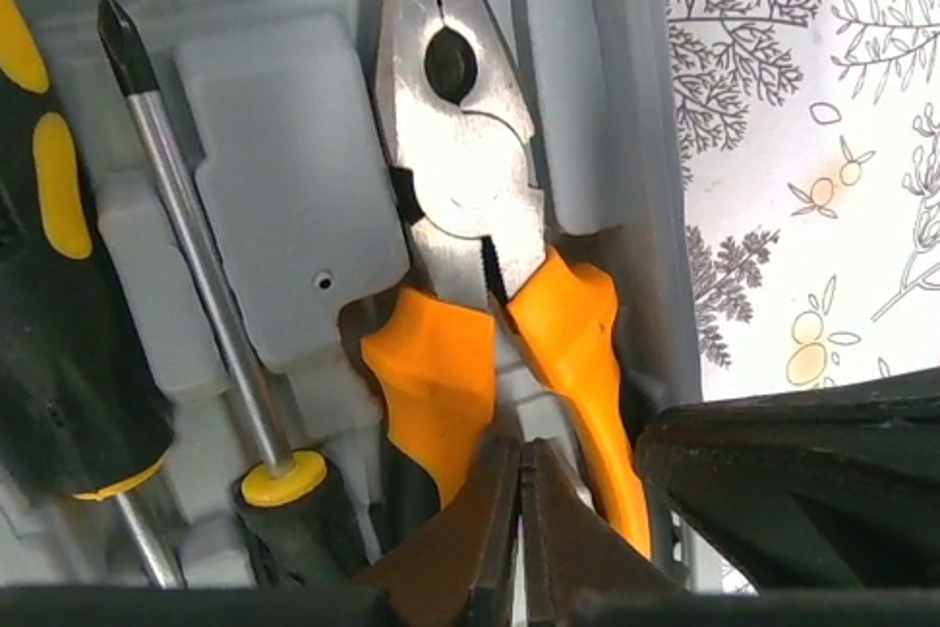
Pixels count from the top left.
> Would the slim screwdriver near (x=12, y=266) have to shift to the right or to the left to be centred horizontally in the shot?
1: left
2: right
2
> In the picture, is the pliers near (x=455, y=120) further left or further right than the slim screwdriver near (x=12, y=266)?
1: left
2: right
2
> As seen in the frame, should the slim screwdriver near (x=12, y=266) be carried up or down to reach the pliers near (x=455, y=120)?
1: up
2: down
1
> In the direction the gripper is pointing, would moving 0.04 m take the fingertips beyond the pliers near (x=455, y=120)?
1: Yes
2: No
1
